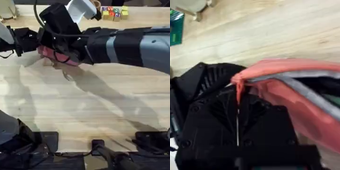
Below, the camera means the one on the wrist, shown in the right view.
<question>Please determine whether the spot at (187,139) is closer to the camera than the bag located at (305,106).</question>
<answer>yes</answer>
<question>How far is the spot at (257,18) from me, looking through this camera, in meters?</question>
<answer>Estimated at 0.329 m.</answer>
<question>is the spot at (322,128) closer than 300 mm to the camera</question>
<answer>yes</answer>
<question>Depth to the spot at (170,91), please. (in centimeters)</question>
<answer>Looks like 23.6 cm.</answer>
